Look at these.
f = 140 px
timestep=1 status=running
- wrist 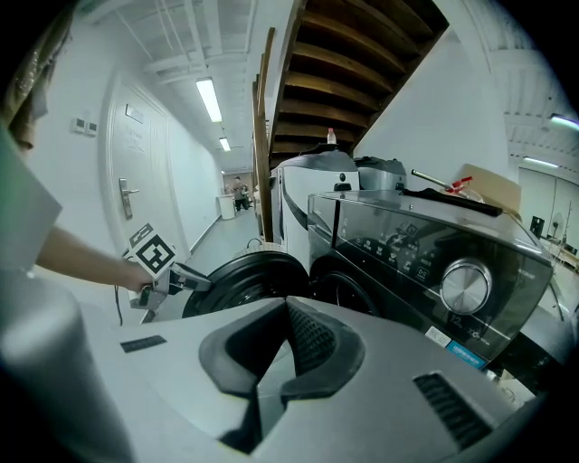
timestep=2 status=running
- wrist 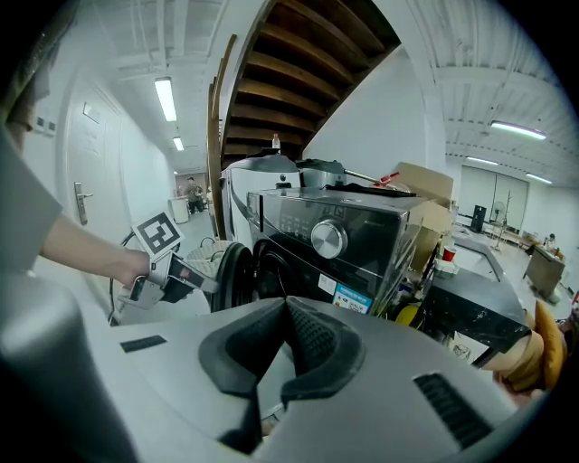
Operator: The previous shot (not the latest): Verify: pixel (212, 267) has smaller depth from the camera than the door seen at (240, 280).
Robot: no
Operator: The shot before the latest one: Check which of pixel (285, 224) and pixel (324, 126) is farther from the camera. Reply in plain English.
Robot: Farther: pixel (324, 126)
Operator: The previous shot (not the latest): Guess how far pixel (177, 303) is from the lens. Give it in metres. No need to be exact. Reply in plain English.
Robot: Looks like 1.0m.
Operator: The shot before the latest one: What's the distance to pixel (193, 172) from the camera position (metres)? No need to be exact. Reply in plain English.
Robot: Approximately 2.3m.
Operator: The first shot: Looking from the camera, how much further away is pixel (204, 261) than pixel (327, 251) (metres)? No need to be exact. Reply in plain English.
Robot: Estimated 1.2m.
